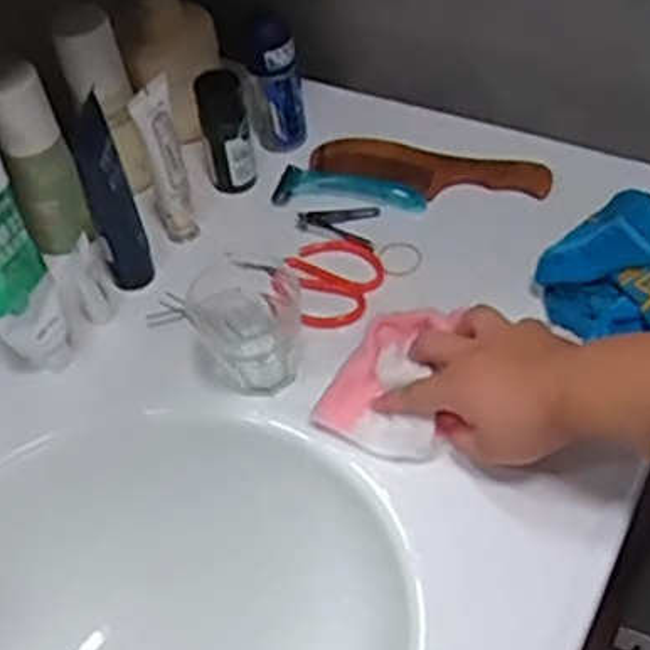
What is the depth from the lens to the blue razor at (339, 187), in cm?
72.7
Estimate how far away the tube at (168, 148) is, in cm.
66.8
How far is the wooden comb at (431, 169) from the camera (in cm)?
73.2
